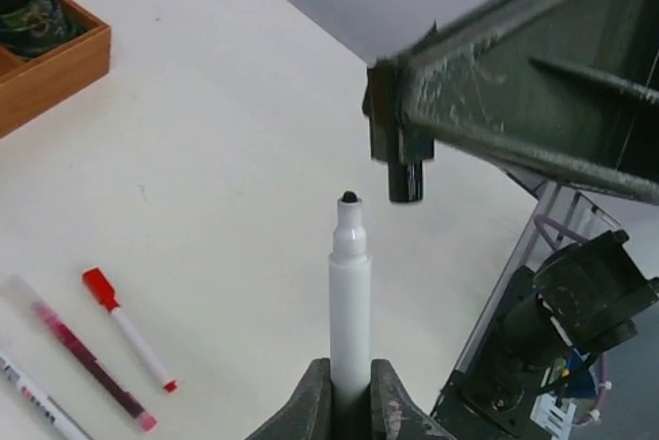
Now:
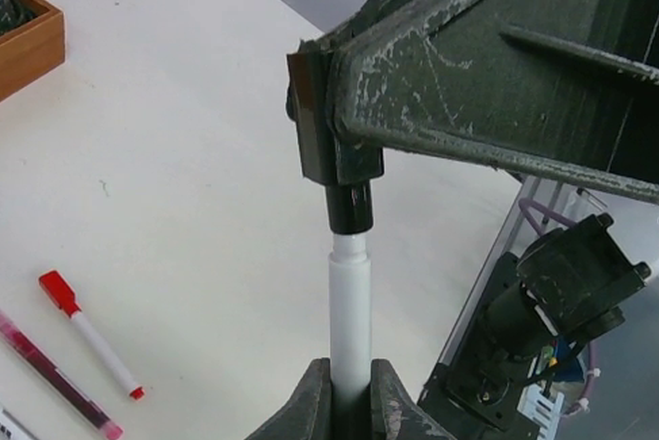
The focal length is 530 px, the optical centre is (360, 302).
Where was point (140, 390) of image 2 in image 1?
[173, 384]
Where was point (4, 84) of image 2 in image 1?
[54, 93]
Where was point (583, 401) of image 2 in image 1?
[595, 412]
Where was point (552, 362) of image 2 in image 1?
[565, 373]
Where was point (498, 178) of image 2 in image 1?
[516, 194]
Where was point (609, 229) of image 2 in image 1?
[624, 245]
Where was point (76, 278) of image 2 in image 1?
[116, 275]
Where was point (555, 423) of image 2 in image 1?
[566, 432]
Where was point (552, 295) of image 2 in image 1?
[569, 306]
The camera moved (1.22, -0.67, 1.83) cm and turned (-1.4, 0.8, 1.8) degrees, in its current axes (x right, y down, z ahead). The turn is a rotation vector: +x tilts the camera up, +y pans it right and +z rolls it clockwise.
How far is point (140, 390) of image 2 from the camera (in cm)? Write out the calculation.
In image 1: (173, 384)
Lens distortion: small
Corrected for the turn = (173, 384) rotated by (1.4, -0.8, -1.8) degrees = (168, 377)
Parallax in x = 168 - 140 = 28 px
Pixels from centre = 168 - 360 = -192 px
Depth = (focal length * move right - pixels from centre * move ahead) / parallax = (530 * 1.22 - (-192) * 1.83) / 28 = (646.6 - (-351.36)) / 28 = 997.96 / 28 = 35.6 cm
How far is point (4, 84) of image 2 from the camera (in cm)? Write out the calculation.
In image 1: (54, 93)
Lens distortion: small
Corrected for the turn = (54, 93) rotated by (1.4, -0.8, -1.8) degrees = (34, 86)
Parallax in x = 34 - 4 = 30 px
Pixels from centre = 34 - 360 = -326 px
Depth = (focal length * move right - pixels from centre * move ahead) / parallax = (530 * 1.22 - (-326) * 1.83) / 30 = (646.6 - (-596.58)) / 30 = 1243.18 / 30 = 41.4 cm
